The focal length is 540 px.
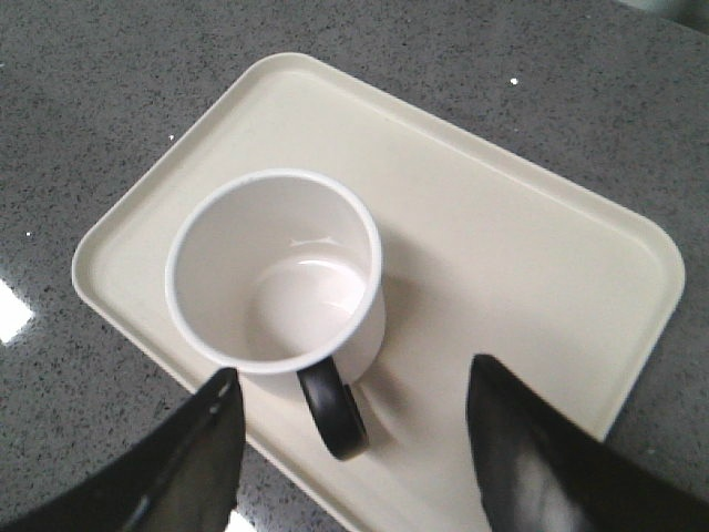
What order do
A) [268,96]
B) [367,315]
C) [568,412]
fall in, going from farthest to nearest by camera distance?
[268,96]
[568,412]
[367,315]

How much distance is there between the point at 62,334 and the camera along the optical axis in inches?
12.96

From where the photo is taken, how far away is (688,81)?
351 mm

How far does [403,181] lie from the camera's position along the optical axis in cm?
34.2

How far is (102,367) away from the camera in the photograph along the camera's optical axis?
0.317 metres

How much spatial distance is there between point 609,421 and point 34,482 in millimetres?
296

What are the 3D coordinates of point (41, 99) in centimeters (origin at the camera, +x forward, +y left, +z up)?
(41.5, 23.3, 11.6)

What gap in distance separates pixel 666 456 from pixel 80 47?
0.479m

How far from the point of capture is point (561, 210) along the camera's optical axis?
0.320 metres

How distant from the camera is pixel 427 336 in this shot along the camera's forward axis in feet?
0.981

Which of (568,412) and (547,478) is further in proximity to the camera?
(568,412)

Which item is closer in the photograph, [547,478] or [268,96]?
[547,478]

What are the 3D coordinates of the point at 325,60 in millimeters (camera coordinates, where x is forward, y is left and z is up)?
(397, 19, 140)

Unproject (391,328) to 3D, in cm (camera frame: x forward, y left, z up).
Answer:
(30.3, -2.2, -4.2)

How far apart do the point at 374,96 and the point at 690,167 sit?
197mm

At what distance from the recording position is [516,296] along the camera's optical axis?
0.991ft

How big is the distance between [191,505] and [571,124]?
0.335m

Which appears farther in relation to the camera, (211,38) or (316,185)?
(211,38)

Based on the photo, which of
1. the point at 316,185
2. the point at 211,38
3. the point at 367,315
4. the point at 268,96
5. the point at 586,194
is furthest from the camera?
the point at 211,38

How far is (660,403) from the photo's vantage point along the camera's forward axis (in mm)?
272

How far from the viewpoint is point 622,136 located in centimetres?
34.0

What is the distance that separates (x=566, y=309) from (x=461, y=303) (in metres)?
0.055

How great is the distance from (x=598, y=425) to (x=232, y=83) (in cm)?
32.0
